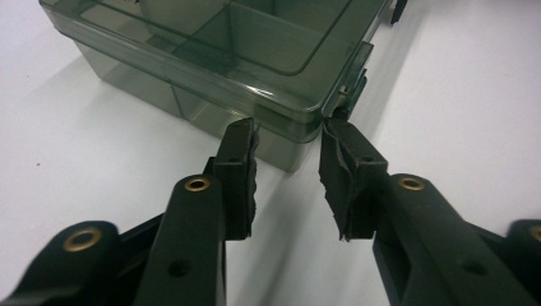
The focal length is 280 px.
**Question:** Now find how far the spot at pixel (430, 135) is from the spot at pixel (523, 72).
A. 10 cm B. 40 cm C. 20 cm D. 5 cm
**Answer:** A.

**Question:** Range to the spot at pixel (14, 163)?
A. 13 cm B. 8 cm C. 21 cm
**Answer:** A.

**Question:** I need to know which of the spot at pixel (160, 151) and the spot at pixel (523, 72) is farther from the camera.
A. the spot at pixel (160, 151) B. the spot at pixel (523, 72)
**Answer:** B.

